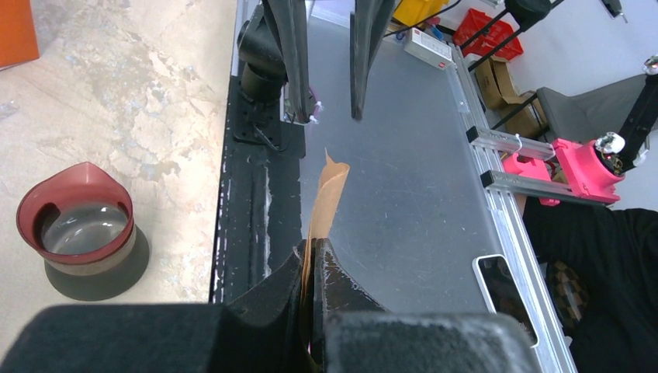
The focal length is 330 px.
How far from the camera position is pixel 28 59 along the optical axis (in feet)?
1.367

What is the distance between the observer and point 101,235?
1.134 ft

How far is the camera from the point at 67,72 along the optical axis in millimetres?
434

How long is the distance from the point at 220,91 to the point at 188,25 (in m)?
0.145

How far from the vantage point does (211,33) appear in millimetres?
573

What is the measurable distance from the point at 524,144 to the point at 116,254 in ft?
2.667

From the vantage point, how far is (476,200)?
64.9 centimetres

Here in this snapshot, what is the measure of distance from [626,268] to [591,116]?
64.88 inches

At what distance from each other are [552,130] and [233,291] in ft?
6.695

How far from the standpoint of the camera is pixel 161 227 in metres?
0.396

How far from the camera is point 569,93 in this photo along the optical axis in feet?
7.460

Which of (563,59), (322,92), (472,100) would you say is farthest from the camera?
(563,59)

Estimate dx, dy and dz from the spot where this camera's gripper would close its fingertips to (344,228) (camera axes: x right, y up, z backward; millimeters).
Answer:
(23, -32, -347)

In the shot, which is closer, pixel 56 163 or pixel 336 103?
pixel 56 163

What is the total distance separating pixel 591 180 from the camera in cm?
76.6

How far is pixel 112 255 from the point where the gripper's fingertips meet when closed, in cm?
21.4

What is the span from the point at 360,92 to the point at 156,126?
15.71 inches

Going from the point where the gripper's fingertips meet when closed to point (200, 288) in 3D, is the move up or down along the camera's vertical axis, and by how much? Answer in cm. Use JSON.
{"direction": "down", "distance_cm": 8.9}

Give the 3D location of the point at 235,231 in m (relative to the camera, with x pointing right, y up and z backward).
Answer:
(-0.127, -0.053, -0.429)

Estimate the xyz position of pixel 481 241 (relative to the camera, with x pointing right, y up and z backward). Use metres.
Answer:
(0.268, -0.094, -0.604)

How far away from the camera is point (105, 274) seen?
0.298 metres

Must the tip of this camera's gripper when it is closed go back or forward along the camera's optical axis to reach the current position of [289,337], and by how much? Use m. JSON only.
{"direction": "back", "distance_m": 0.084}

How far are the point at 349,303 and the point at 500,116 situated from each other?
8.539ft

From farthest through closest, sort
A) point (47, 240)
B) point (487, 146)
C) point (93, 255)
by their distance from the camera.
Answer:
point (487, 146) → point (47, 240) → point (93, 255)

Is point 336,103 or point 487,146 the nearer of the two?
point 336,103

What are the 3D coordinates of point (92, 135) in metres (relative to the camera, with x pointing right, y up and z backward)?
(-0.301, 0.067, -0.411)

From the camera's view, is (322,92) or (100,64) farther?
(322,92)
